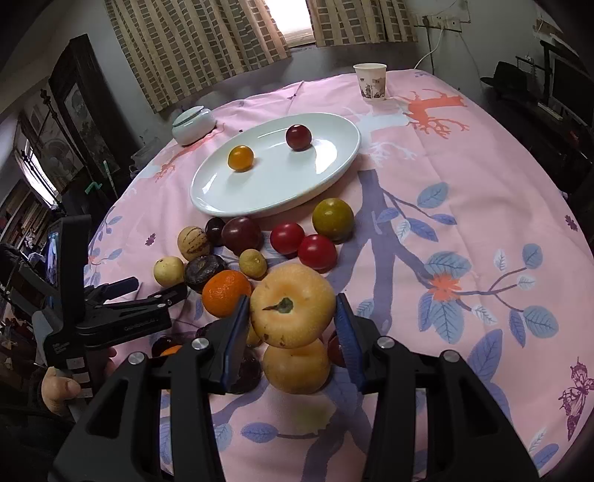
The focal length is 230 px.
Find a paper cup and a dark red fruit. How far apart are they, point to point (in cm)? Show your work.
Paper cup: pixel (371, 82), depth ≈ 36.8 cm
Dark red fruit: pixel (298, 137), depth ≈ 31.3 cm
Offset across the image ≈ 23.6 cm
Depth offset = 36.8 - 31.3 = 5.5 cm
Total distance = √(offset across the image² + depth offset²) = √(23.6² + 5.5²) = 24.2 cm
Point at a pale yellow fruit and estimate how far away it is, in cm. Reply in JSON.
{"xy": [293, 308], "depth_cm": 10.9}
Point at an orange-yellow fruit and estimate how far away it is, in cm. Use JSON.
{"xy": [240, 158], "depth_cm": 32.7}
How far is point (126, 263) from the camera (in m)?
0.307
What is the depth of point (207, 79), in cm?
97.1
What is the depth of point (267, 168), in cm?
32.7
